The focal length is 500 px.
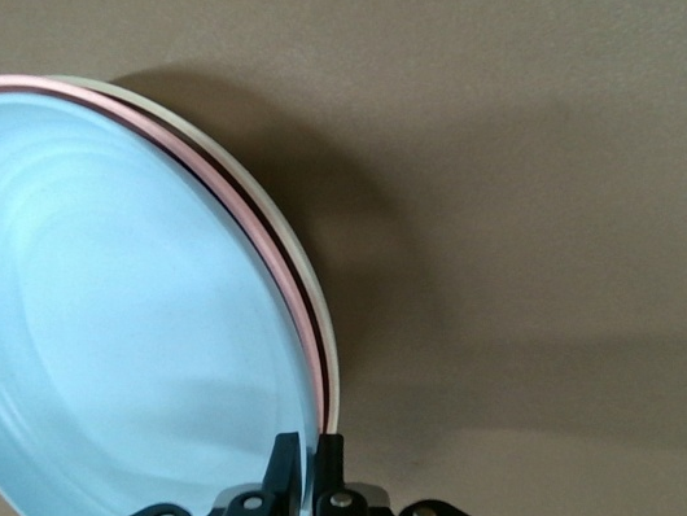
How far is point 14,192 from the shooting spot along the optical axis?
0.608ft

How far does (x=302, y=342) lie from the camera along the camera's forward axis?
0.149 metres

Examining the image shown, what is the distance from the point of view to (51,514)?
21.3cm

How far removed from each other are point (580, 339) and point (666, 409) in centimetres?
3.2

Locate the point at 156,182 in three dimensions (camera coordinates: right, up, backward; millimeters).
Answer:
(-63, 25, -168)

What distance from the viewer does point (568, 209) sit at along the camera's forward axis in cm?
14.0

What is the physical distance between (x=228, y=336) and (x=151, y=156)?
0.077m

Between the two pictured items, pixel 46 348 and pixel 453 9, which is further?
pixel 46 348

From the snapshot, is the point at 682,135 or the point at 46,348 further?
the point at 46,348

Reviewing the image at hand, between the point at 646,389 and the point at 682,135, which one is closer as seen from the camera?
the point at 682,135

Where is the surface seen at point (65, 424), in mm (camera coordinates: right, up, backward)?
(-129, -78, -228)

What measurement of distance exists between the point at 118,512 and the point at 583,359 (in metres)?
0.204

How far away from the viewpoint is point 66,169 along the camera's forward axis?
0.176 m

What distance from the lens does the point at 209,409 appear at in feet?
0.664

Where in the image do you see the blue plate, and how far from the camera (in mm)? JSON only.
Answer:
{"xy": [117, 329], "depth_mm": 208}

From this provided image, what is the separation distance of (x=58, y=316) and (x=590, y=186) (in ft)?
0.693

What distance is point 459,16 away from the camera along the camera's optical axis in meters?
0.135

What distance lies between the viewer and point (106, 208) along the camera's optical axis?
0.602ft
